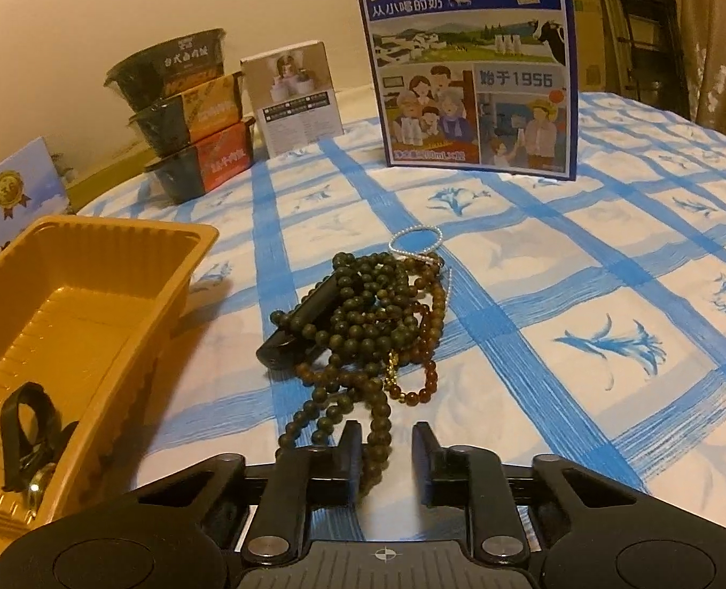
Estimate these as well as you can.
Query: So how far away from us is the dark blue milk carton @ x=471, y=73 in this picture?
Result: ~37 cm
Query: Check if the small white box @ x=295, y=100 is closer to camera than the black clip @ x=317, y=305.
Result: nope
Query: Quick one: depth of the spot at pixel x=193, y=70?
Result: ~51 cm
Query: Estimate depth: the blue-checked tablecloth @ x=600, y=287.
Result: ~23 cm
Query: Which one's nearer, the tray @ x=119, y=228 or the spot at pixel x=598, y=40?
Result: the tray @ x=119, y=228
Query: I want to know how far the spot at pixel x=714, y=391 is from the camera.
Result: ~14 cm
